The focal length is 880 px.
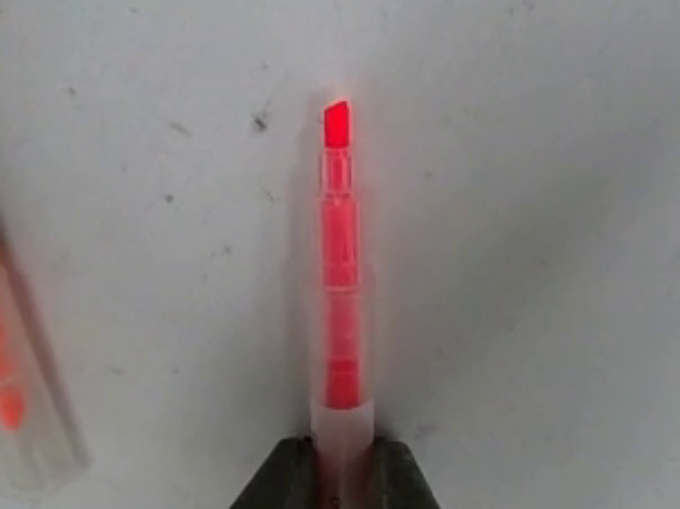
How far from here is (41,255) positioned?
0.134m

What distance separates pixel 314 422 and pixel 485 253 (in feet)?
0.130

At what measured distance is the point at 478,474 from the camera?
0.146 m

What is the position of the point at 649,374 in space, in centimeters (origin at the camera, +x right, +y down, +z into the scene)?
(4.8, 1.9, 13.3)

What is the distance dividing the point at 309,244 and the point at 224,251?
0.041 feet

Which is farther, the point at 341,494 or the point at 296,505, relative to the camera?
the point at 341,494

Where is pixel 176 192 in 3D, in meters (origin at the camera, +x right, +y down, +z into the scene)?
(-0.023, -0.008, 0.127)

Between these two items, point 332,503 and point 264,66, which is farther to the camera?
point 332,503

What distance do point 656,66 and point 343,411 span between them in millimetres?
67

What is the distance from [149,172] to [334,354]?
38 millimetres

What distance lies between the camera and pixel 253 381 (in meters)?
0.141

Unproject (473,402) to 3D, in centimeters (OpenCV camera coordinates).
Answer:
(2.1, 2.4, 13.9)

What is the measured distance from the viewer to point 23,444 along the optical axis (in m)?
0.152

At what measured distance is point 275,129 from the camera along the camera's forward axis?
0.121 meters

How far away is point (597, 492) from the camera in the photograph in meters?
0.145

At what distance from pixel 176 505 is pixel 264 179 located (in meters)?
0.066

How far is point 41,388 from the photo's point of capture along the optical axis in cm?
14.5

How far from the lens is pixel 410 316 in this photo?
13.2 centimetres

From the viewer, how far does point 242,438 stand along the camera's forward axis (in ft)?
0.481

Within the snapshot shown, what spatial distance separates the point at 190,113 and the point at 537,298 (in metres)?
0.055

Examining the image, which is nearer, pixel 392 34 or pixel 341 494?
pixel 392 34
